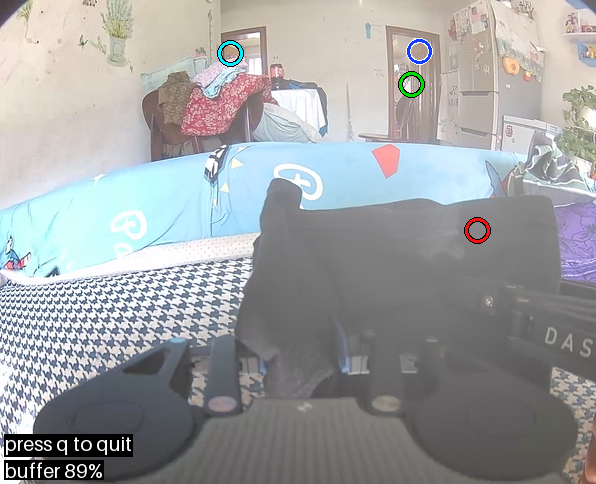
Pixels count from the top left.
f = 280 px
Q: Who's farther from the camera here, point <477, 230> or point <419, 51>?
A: point <419, 51>
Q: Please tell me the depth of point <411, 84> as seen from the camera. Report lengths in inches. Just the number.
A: 148
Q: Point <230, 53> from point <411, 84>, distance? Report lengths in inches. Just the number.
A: 119
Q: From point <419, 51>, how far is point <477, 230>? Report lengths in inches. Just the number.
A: 199
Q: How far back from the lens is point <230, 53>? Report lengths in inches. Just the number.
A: 135
